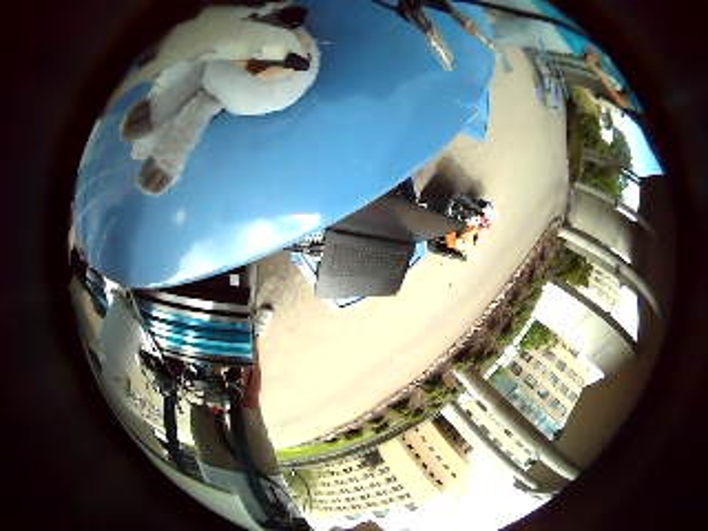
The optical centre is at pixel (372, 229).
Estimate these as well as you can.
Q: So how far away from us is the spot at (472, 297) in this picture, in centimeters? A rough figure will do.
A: 242 centimeters
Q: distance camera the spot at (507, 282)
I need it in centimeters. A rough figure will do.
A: 341 centimeters
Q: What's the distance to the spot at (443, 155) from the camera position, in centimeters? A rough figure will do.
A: 102 centimeters
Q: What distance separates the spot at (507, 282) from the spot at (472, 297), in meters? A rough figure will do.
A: 2.07 meters
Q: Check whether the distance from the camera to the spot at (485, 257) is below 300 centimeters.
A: yes
